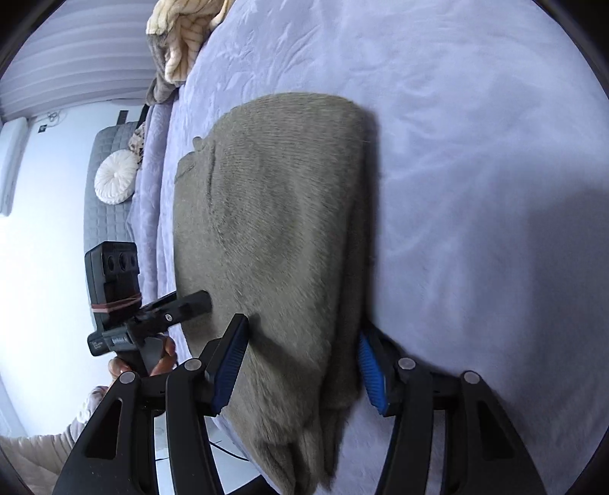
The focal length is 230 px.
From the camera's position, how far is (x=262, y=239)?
0.364 feet

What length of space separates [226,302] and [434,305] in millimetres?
122

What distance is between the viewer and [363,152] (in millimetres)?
81

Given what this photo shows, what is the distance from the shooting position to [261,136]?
0.335 feet

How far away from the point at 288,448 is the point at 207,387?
0.084 metres

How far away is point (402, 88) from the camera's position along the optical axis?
61 mm

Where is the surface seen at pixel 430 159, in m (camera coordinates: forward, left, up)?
(0.061, -0.042, 0.032)

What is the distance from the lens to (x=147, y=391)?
6.1 centimetres

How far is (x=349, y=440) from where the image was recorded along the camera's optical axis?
99mm

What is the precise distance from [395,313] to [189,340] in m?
0.210

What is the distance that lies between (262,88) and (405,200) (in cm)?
13.0

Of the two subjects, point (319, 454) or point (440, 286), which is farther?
point (319, 454)

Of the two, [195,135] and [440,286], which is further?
[195,135]

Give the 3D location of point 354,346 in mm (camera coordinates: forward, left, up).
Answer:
(96, -24, -39)

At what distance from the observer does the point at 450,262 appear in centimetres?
6.2

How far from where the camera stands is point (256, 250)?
4.50 inches

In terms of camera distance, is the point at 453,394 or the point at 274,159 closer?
the point at 453,394

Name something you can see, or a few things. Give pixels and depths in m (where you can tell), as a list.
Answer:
- sweater (274,228): 0.104 m
- cream striped garment (182,41)
